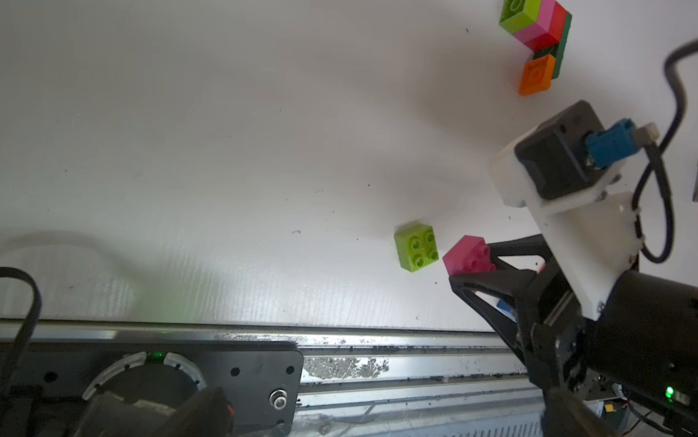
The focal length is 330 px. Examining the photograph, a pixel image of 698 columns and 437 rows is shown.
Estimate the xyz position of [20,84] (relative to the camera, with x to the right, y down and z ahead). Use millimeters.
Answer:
(-182, -71, 204)

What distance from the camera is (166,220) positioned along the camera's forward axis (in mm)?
234

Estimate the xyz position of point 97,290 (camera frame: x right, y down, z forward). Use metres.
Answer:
(-0.157, 0.043, 0.224)

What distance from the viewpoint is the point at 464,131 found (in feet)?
1.03

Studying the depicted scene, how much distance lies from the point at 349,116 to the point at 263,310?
16.1cm

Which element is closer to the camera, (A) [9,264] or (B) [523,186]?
(B) [523,186]

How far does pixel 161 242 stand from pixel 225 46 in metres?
0.13

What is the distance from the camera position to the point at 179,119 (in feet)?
0.76

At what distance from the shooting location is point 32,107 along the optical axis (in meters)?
0.21

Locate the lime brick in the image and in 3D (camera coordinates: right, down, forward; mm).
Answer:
(416, 247), at (61, 24, 284)

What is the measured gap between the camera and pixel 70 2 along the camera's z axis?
0.683 feet

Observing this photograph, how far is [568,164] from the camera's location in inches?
5.46

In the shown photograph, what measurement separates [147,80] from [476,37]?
282 mm

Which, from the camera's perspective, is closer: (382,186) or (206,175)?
(206,175)

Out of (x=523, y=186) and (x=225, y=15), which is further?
(x=225, y=15)

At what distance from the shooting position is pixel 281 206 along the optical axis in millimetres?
259

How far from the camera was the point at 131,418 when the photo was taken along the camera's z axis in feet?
0.58

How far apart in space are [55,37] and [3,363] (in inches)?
6.91
